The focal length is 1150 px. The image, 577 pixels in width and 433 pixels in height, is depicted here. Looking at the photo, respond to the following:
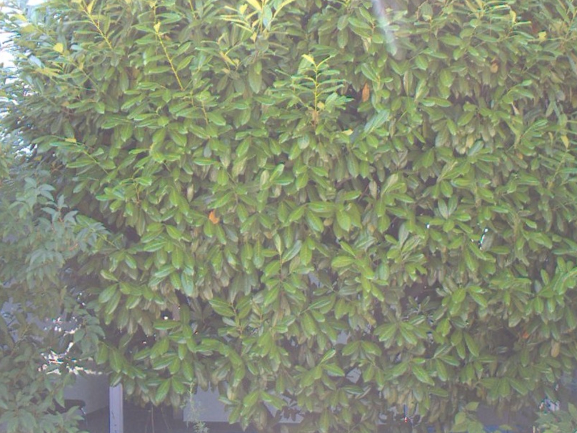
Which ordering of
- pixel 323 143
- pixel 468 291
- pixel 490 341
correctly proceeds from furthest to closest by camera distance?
pixel 490 341
pixel 468 291
pixel 323 143

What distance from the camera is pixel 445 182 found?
5223mm

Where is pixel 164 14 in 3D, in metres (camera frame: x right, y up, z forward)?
(-0.53, 0.83, 4.98)

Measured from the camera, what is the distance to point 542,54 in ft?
17.1

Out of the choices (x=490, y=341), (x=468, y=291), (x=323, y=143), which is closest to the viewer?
(x=323, y=143)

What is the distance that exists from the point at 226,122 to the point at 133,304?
38.0 inches

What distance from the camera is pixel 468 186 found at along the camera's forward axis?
523 cm

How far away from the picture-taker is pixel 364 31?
16.4ft

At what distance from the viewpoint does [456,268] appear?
5.37 metres

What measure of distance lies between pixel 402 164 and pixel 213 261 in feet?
3.09

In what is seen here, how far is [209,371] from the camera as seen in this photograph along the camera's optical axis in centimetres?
537

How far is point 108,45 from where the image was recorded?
5.30m

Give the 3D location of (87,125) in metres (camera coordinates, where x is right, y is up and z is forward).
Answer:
(-0.99, 0.43, 5.69)

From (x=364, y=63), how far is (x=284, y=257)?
34.6 inches

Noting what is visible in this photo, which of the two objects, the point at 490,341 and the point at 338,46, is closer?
the point at 338,46

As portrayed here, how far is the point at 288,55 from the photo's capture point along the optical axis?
205 inches

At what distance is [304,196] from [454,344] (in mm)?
1056

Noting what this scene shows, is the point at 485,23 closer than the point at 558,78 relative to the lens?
Yes

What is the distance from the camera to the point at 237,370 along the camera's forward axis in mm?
5278

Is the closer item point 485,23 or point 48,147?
point 485,23

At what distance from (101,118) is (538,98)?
6.75 feet

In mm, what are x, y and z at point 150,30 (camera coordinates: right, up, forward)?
(-608, 782, 5089)

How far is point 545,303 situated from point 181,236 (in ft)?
5.52
